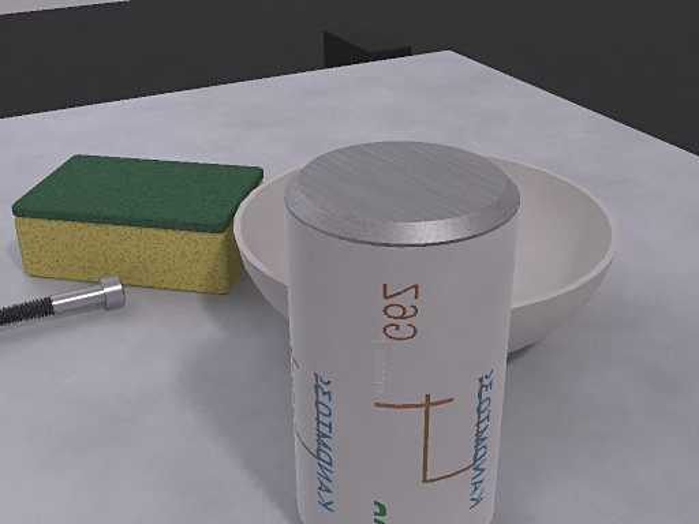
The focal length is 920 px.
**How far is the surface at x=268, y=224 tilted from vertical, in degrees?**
roughly 25 deg

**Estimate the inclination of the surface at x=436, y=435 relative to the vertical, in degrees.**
roughly 0 deg

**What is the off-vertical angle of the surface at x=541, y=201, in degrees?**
roughly 24 deg

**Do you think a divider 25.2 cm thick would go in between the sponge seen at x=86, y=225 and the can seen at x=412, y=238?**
no

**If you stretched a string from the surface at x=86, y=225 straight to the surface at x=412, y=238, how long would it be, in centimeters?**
roughly 25.2 cm

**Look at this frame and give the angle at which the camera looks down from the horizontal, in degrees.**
roughly 28 deg

